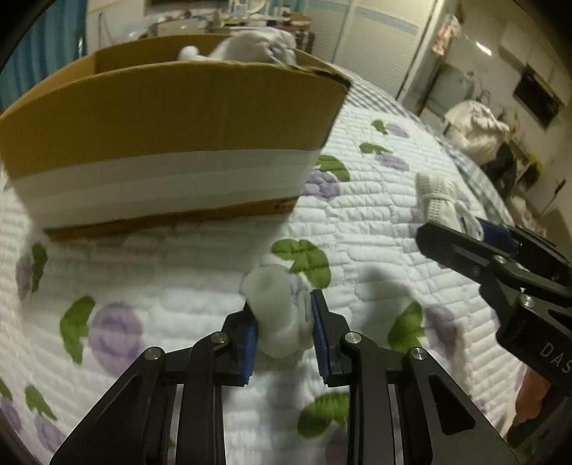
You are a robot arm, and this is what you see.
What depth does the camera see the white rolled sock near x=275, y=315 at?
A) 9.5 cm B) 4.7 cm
A) 9.5 cm
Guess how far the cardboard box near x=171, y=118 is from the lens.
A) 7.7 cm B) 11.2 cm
A) 7.7 cm
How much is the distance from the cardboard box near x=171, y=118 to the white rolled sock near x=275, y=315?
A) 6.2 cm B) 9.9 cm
B) 9.9 cm
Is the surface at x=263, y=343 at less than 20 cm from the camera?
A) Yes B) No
A) Yes
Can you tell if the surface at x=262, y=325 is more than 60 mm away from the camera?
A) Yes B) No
A) Yes
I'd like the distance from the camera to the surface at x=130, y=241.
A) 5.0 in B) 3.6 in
A) 5.0 in
